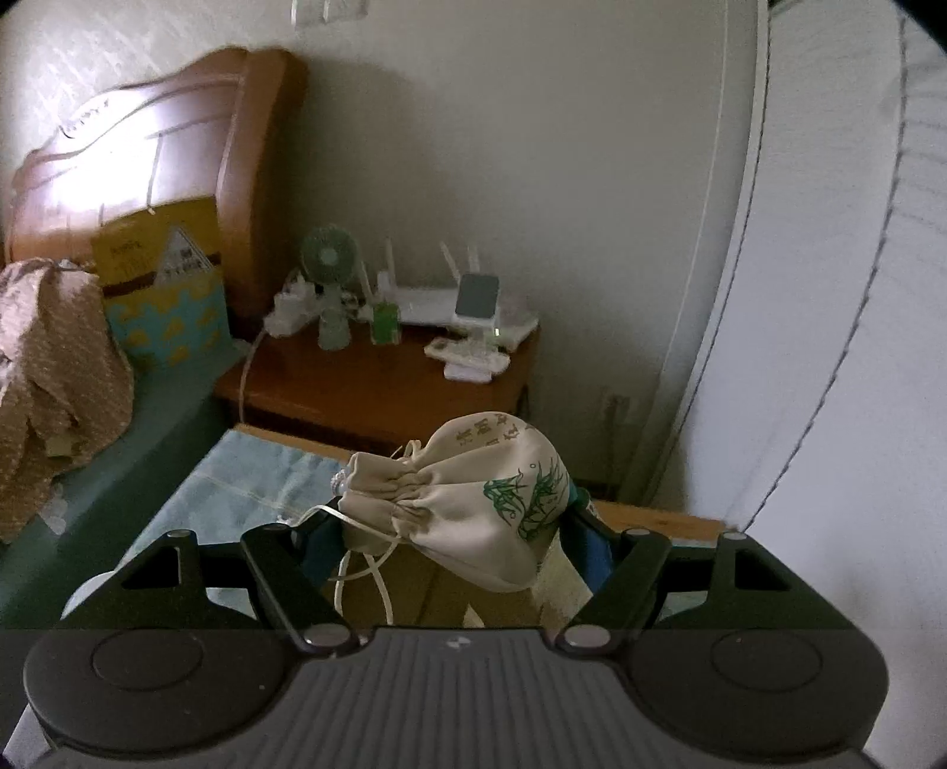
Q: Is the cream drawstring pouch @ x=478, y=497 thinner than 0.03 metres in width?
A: no
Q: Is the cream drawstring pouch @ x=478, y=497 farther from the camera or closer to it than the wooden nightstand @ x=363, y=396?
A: closer
